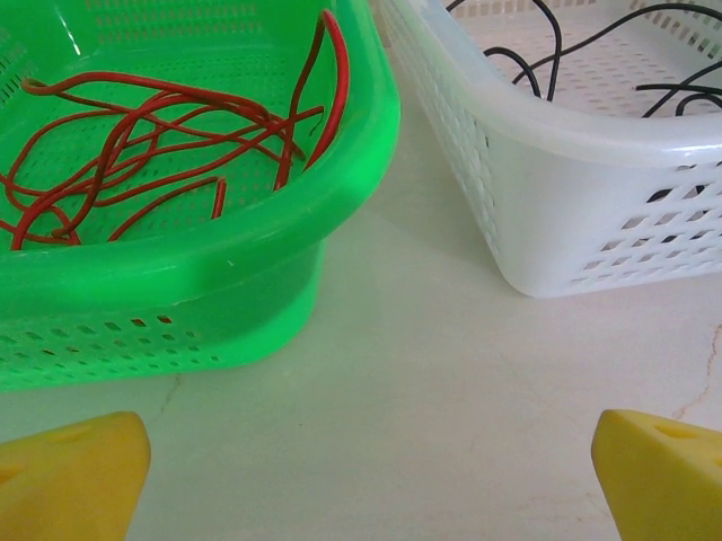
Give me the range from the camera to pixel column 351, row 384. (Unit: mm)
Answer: It's about 169 millimeters away.
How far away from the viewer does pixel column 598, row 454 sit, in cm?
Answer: Roughly 9.3 centimeters.
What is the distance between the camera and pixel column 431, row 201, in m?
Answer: It's roughly 0.236 meters from the lens.
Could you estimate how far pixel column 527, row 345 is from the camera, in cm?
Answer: 17.6 centimeters or so.
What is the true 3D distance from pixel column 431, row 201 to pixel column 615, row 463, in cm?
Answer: Somewhere around 16.7 centimeters.
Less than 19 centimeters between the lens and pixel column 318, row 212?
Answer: Yep
